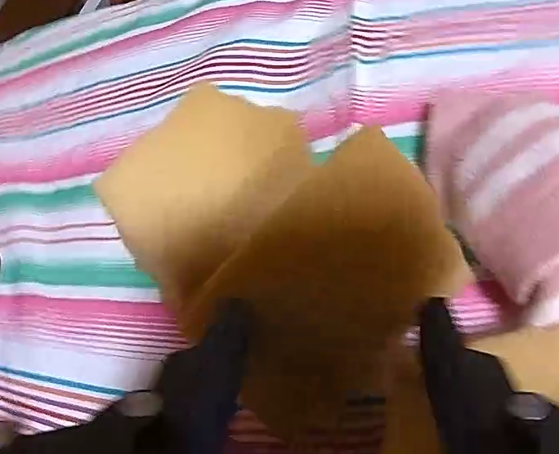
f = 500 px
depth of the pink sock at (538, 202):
0.130 m
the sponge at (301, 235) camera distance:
0.121 m
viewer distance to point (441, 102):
0.175 m
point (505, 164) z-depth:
0.140 m
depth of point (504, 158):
0.140 m
